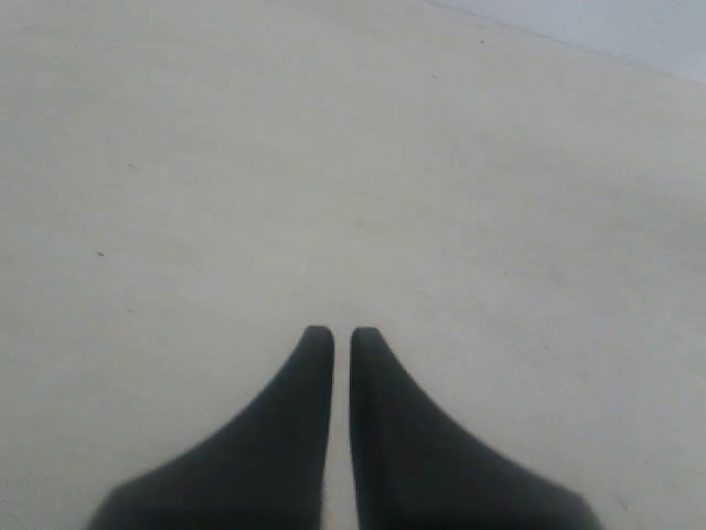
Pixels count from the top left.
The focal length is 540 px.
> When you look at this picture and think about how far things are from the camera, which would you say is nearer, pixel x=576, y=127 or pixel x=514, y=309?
Pixel x=514, y=309
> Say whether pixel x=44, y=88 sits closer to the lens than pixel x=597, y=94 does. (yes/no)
Yes
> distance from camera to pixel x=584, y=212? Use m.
0.401m
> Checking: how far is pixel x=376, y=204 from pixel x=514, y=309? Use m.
0.110m
